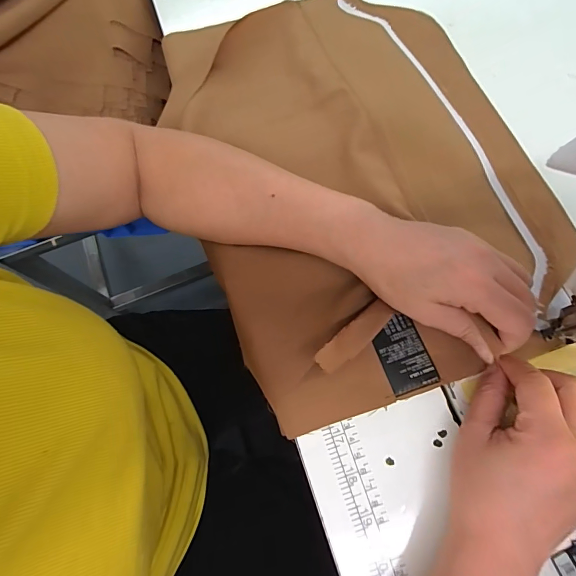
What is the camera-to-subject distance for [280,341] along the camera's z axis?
11.33 inches

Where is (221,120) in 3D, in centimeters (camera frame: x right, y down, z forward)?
(-6.3, -15.7, 35.2)

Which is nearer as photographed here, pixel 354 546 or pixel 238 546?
pixel 354 546

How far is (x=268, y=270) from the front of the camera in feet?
1.009

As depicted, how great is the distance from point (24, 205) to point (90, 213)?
0.057 metres

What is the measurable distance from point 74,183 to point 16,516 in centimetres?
17.9

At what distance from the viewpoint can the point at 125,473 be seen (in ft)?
0.709

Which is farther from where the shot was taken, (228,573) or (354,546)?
(228,573)

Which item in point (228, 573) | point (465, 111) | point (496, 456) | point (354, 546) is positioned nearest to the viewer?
point (496, 456)

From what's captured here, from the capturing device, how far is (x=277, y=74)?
364 mm

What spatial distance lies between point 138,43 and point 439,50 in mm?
332

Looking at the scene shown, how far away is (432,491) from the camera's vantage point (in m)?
0.260

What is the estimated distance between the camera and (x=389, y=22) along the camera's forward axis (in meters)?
0.393

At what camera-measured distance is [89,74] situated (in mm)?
402

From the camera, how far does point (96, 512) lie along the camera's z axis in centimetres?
19.6

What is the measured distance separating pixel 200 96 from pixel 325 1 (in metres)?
0.180

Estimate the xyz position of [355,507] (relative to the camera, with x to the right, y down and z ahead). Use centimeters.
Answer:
(4.4, 14.3, 25.6)

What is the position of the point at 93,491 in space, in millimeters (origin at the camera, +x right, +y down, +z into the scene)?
(-99, 103, 197)

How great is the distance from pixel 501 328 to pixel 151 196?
0.832 ft

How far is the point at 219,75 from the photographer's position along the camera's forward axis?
366mm

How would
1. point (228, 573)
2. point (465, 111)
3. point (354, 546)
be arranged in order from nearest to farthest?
point (354, 546) → point (465, 111) → point (228, 573)

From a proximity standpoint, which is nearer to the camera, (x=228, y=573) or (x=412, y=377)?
(x=412, y=377)

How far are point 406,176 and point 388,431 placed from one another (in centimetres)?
20.2
